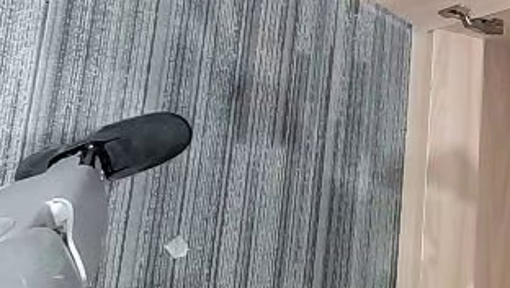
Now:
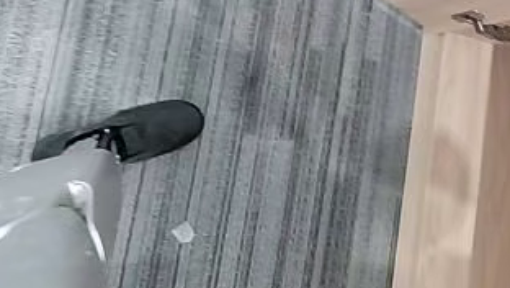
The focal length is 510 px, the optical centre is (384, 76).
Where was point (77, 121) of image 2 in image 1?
[61, 139]
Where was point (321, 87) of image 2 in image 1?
[310, 92]
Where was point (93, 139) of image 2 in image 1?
[77, 156]
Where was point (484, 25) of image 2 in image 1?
[472, 19]
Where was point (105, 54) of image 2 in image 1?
[86, 70]
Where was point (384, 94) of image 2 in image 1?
[377, 95]
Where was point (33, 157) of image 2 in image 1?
[16, 178]
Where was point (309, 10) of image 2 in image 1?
[294, 14]
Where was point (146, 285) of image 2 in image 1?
out of view
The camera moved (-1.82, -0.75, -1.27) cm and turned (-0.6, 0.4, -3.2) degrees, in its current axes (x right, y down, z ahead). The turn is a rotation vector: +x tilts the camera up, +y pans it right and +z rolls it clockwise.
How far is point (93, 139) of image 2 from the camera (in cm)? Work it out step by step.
Same point in image 1: (77, 156)
Lens distortion: small
Without the rotation = (77, 156) rotated by (0.6, -0.4, 3.2) degrees = (69, 133)
Disparity in x = 69 - 93 = -24 px
Pixels from centre = 69 - 384 = -315 px
Depth = (focal length * move right - pixels from centre * move ahead) / disparity = (510 * (-1.82) - (-315) * (-1.27)) / (-24) = (-928.2 - 400.05) / (-24) = -1328.25 / (-24) = 55.3 cm
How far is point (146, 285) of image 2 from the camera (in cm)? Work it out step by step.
Same point in image 1: out of view, so can't triangulate
Estimated depth ~ 61.3 cm
